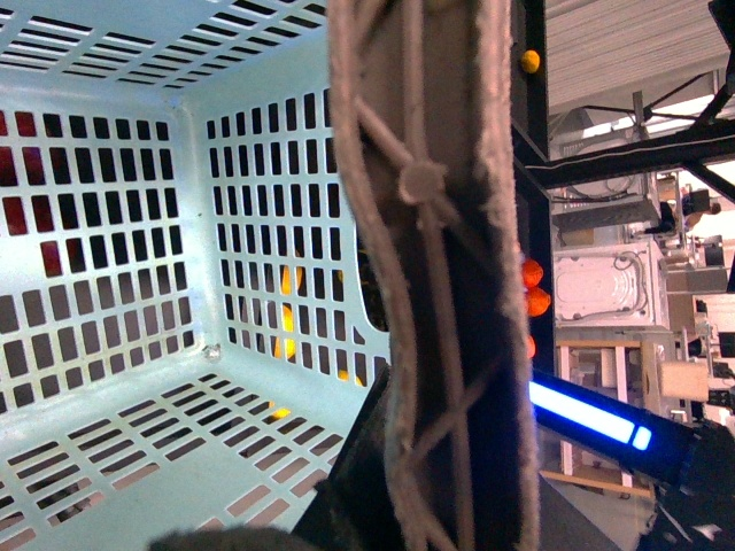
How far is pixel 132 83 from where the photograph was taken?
0.282m

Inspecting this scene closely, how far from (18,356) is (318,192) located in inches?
7.81

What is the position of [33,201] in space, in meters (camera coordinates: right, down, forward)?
(-0.191, -0.046, 0.260)

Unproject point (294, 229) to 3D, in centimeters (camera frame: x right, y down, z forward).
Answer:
(-4.7, -3.4, 30.1)

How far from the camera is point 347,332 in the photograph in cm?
28.6

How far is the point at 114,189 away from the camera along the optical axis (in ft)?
0.956

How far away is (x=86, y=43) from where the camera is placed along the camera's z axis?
21.1 centimetres

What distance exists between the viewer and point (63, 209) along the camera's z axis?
10.67 inches

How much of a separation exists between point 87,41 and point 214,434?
0.223 m

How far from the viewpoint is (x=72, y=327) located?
0.282 metres

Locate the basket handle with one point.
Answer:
(442,264)

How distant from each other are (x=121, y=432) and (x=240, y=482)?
0.094 m

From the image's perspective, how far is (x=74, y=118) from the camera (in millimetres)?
269

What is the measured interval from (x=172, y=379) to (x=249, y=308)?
7.7 centimetres

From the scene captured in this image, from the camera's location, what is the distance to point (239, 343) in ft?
1.148
